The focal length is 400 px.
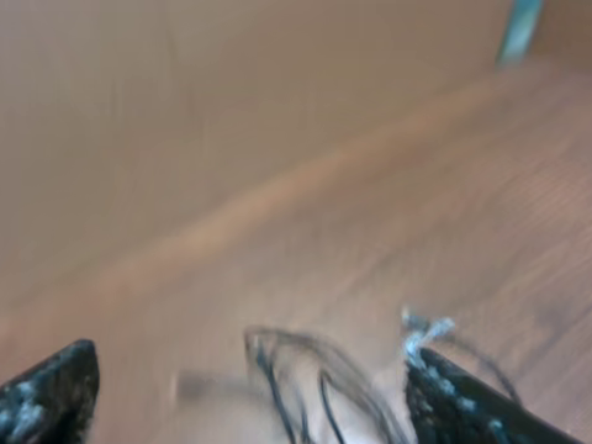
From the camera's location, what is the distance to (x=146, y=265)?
0.603m

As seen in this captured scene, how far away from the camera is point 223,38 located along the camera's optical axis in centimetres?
53.0

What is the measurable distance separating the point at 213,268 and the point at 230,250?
38mm

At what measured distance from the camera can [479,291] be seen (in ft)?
1.689

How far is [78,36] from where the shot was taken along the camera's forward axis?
1.414 feet

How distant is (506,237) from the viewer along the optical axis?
0.570m

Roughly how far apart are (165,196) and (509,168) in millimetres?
546

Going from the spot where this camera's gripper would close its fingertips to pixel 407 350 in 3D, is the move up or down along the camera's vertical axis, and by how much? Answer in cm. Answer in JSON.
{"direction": "down", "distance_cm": 11.3}

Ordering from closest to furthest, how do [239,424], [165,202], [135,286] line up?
[239,424]
[135,286]
[165,202]

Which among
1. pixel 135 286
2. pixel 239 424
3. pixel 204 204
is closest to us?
pixel 239 424

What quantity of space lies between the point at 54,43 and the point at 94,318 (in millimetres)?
357

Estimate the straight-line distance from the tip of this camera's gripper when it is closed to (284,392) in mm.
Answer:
386

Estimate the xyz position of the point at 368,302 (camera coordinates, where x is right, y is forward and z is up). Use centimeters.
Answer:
(9.0, 51.9, -10.3)

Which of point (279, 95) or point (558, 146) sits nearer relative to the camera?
point (279, 95)

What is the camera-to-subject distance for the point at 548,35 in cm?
86.2

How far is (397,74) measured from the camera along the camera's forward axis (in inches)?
29.59

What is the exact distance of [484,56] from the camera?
86.5cm

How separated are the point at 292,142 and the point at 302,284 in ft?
0.882

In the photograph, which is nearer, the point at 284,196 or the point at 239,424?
the point at 239,424

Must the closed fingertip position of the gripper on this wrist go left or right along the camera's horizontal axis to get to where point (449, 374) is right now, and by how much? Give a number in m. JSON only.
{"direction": "right", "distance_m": 0.041}

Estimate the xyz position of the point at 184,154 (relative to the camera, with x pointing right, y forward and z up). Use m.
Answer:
(-0.169, 0.592, 0.101)

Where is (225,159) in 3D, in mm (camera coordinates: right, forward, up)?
(-115, 639, 100)

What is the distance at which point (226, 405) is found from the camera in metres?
0.444

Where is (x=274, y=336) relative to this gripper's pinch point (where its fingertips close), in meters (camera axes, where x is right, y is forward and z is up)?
(-0.018, 0.403, -0.108)

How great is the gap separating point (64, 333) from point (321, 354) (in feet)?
1.166

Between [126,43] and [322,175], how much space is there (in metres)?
0.371

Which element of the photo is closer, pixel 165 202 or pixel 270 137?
pixel 165 202
